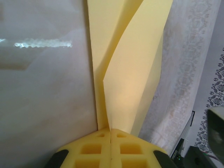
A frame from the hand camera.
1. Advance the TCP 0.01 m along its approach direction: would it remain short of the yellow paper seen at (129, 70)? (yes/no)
Yes.
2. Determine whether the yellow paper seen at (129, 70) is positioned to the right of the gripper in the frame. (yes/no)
Yes.
